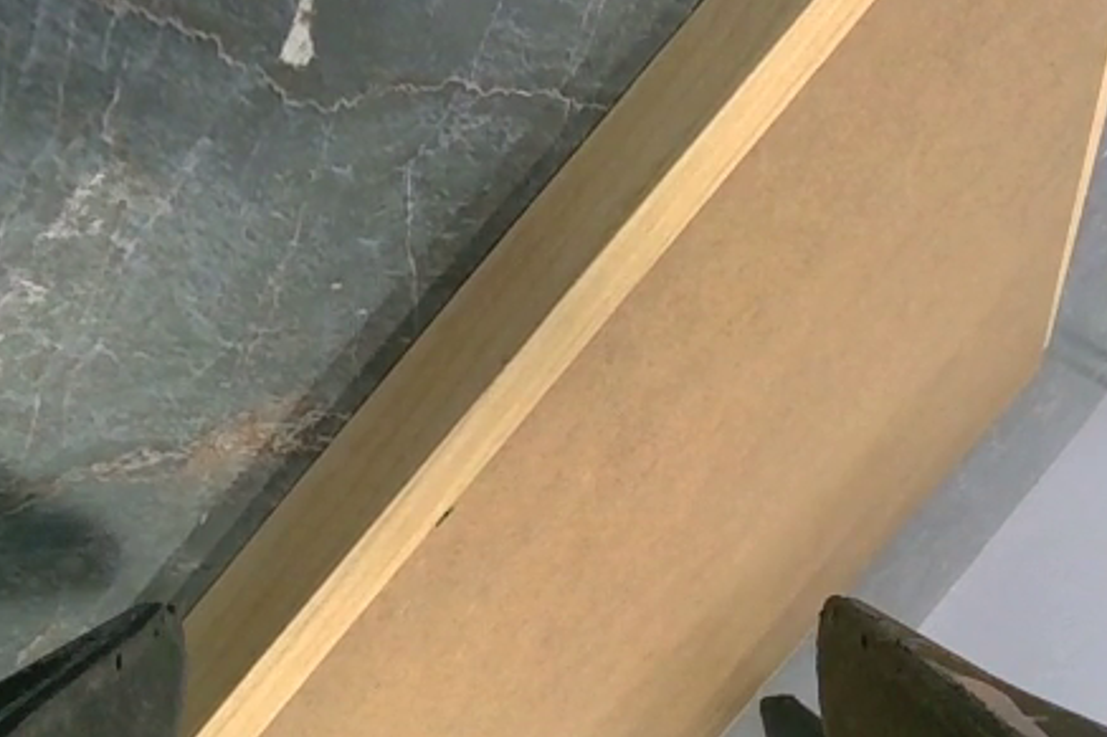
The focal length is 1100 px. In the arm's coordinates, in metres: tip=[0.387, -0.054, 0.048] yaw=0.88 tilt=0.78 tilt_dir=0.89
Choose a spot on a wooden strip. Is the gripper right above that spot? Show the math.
Wooden strip: at (576, 251)
Spot straight below the gripper: (361, 504)
Offset right in the picture ~ 0.043 m
Offset up in the picture ~ 0.023 m
Picture right, in the arm's axes = (cos(yaw), sin(yaw)) = (cos(0.88), sin(0.88)) = (0.637, 0.771)
Picture up, in the arm's axes = (-sin(yaw), cos(yaw)) = (-0.771, 0.637)
Move = offset right * picture right + offset up * picture up = 0.043 * (0.637, 0.771) + 0.023 * (-0.771, 0.637) = (0.010, 0.048) m
New position = tip + move = (0.387, -0.054) + (0.010, 0.048) = (0.397, -0.006) m
Distance to move = sqrt(0.010**2 + 0.048**2) = 0.049 m
Lined up (within 0.02 m)? 0.049 >= 0.02, so no
